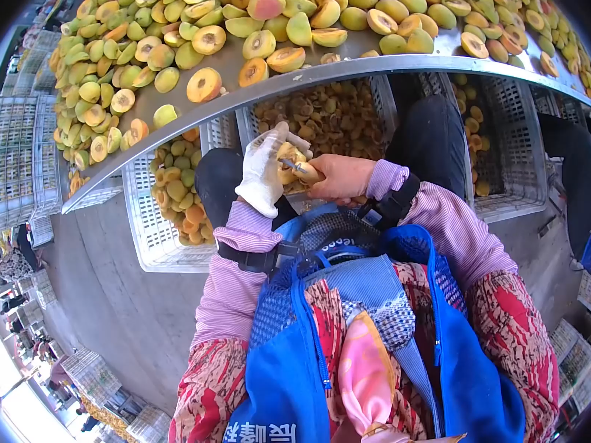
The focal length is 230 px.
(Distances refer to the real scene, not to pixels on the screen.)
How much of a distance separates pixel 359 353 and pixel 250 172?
0.820 feet

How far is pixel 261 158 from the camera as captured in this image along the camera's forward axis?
28.7 cm

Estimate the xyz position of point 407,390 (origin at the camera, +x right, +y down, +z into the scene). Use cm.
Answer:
(8.8, 12.8, 12.2)

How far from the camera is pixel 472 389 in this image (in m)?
0.09

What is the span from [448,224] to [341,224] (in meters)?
0.17

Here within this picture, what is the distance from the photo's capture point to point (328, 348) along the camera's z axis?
0.17 metres

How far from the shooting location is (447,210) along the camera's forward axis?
228 mm

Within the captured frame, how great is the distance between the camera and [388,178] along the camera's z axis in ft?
0.83

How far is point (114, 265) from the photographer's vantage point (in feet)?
3.42

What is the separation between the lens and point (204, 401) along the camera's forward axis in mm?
138

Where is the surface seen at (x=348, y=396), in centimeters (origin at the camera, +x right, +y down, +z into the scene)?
(3.7, 11.8, 11.7)

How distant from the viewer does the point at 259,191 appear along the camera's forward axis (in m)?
0.30

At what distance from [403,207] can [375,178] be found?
0.05 m

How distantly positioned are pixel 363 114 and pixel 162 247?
2.623ft

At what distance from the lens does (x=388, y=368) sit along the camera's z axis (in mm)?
138

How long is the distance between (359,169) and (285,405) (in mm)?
262

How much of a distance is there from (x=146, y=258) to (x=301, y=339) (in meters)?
0.70

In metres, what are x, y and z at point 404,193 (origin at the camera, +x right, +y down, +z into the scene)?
(0.131, -0.035, 0.251)
